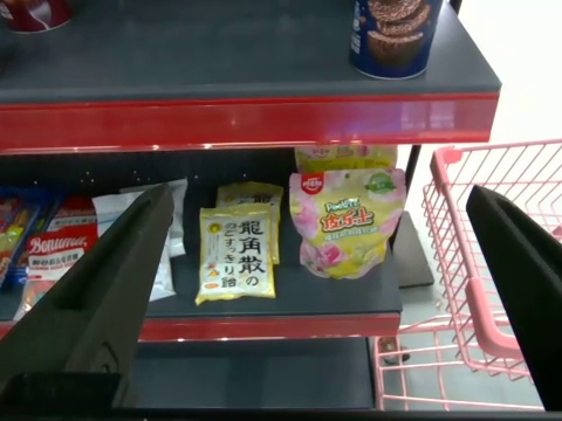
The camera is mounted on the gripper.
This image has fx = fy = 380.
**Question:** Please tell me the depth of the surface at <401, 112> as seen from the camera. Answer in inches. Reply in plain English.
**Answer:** The surface at <401, 112> is at a depth of 12.1 in.

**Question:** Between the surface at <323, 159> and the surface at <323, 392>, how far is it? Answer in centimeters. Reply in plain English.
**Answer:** The surface at <323, 392> and the surface at <323, 159> sit about 61.2 cm from each other.

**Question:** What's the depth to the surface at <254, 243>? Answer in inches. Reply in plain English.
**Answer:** The z-distance from the camera to the surface at <254, 243> is 27.7 in.

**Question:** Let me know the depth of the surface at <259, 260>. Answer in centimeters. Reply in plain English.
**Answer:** The estimated depth of the surface at <259, 260> from the camera is 69.5 cm.

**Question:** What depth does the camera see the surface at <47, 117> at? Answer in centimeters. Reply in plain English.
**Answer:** Looking through the camera, the surface at <47, 117> is about 30.5 cm away.

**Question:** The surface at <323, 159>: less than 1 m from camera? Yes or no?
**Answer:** yes

